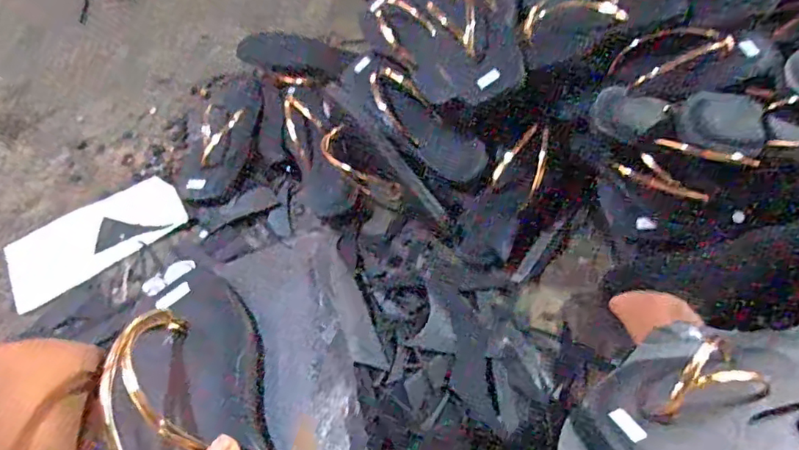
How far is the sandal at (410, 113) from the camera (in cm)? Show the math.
Opposite edges: (350, 63), (476, 177)
True size ≈ 22.8 cm
Apparent size = √((476 - 350)² + (177 - 63)²) = 170 px
Focal length ≈ 540 px
Depth = focal length · true size / apparent size = 540 · 22.8 / 170 = 72.4 cm
